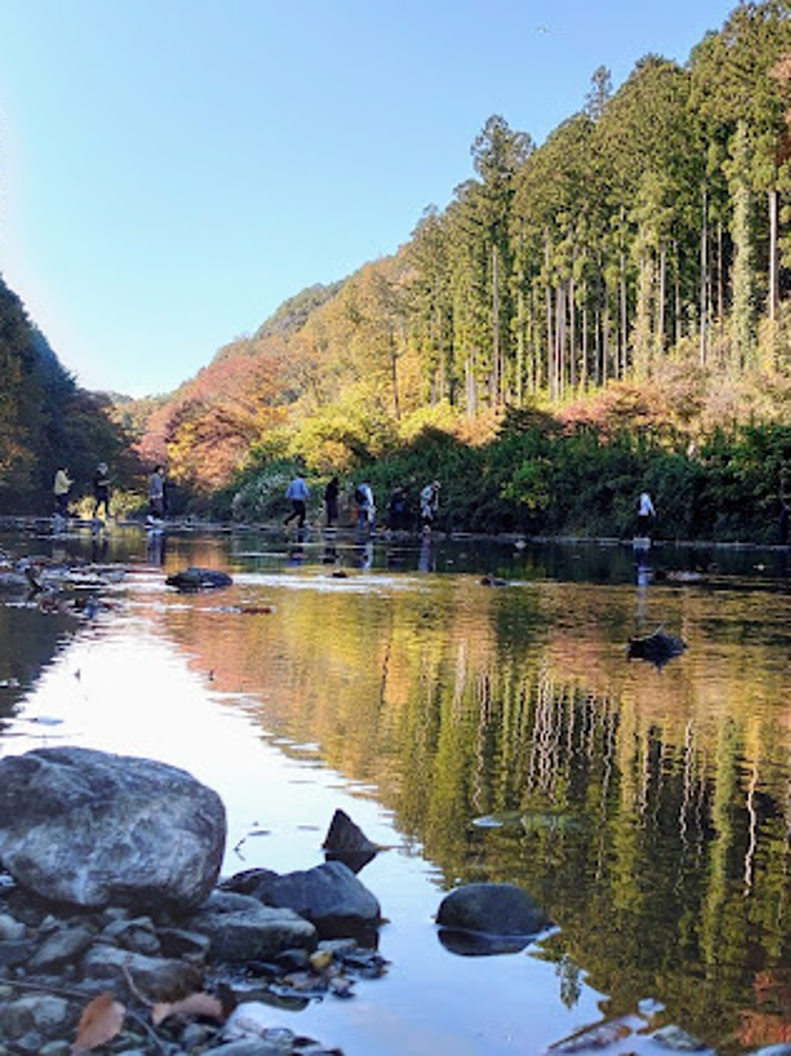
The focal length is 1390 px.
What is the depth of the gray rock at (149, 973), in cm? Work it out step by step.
Edge pixels: (81, 964), (202, 987)
True size ~ 27.2 cm
Apparent size = sqrt((202 - 81)**2 + (987 - 964)**2) = 123 px
Distance from the camera = focal length * true size / apparent size = 1390 * 27.2 / 123 = 307.4 cm
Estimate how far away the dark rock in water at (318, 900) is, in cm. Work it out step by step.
Edge pixels: (271, 875), (372, 932)
True size ~ 30.8 cm
Apparent size = sqrt((372 - 271)**2 + (932 - 875)**2) = 116 px
Distance from the camera = focal length * true size / apparent size = 1390 * 30.8 / 116 = 369.1 cm
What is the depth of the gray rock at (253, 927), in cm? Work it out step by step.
Edge pixels: (189, 920), (316, 946)
True size ~ 32.0 cm
Apparent size = sqrt((316 - 189)**2 + (946 - 920)**2) = 130 px
Distance from the camera = focal length * true size / apparent size = 1390 * 32.0 / 130 = 342.2 cm
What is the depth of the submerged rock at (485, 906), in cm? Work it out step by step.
Edge pixels: (435, 914), (549, 921)
True size ~ 30.5 cm
Apparent size = sqrt((549 - 435)**2 + (921 - 914)**2) = 114 px
Distance from the camera = focal length * true size / apparent size = 1390 * 30.5 / 114 = 371.9 cm
